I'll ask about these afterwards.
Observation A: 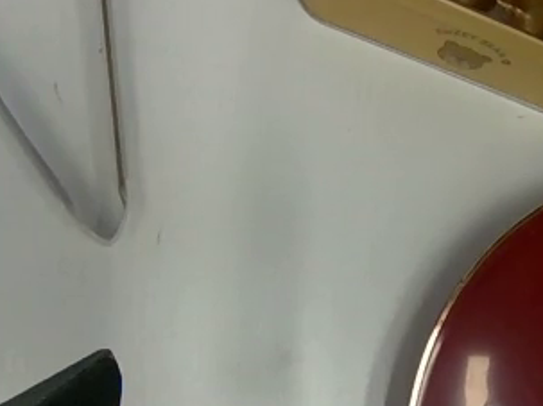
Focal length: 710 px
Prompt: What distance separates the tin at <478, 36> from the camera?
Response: 340 mm

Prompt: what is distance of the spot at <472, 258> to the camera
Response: 362 mm

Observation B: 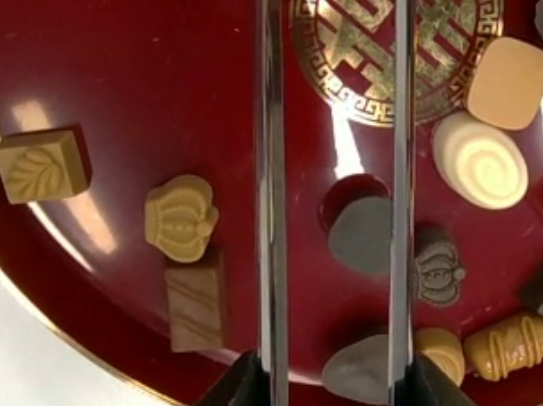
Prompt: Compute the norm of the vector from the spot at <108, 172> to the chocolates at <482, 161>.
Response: 126 mm

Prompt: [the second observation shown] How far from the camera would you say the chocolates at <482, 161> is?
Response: 233 mm

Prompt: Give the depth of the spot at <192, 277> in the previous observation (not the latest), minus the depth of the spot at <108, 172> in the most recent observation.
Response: 92 mm

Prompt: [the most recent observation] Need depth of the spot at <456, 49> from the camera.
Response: 235 mm

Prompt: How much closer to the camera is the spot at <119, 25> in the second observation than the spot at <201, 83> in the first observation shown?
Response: 126 mm

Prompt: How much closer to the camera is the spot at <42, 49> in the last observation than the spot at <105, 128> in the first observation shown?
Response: 113 mm

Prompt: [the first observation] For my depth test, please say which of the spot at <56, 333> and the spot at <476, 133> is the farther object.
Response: the spot at <476, 133>

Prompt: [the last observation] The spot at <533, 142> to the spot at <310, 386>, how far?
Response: 123 mm

